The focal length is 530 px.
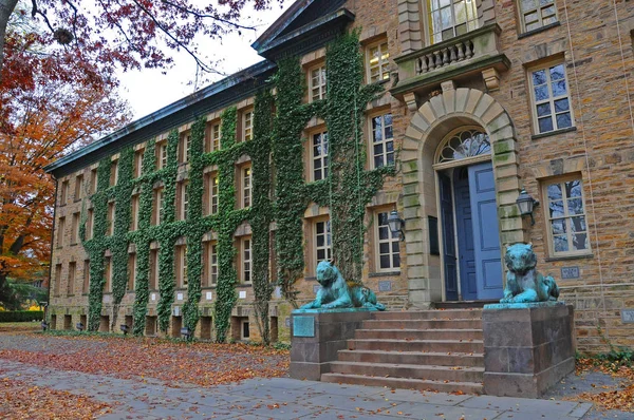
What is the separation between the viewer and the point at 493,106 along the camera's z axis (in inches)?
495

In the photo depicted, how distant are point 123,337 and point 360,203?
12874mm

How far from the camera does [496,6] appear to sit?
13188mm

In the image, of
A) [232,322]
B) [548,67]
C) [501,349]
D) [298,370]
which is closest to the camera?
[501,349]

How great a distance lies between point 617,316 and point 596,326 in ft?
1.48

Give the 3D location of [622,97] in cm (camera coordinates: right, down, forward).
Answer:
(640, -236, 1119)

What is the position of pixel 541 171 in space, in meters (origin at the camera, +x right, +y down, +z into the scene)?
(5.01, -0.86, 11.91)

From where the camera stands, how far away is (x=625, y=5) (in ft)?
37.4

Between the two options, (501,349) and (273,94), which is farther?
(273,94)

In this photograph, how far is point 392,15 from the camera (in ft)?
50.3

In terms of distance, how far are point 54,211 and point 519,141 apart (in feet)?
87.8

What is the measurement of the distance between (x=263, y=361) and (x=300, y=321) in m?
3.47

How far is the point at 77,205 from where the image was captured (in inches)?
1128

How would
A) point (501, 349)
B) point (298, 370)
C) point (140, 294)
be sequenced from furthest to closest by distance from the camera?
point (140, 294), point (298, 370), point (501, 349)

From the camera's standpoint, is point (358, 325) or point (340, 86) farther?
point (340, 86)

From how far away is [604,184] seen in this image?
11.1 m

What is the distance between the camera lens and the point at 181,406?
737cm

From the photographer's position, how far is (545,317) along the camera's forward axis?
27.0ft

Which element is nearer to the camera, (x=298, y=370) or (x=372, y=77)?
(x=298, y=370)

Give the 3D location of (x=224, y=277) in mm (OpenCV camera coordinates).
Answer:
(-3279, 2380, 18953)

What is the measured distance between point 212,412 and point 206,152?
15439 mm

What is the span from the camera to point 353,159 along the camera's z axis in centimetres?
1549

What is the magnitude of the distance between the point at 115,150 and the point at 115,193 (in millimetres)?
2314
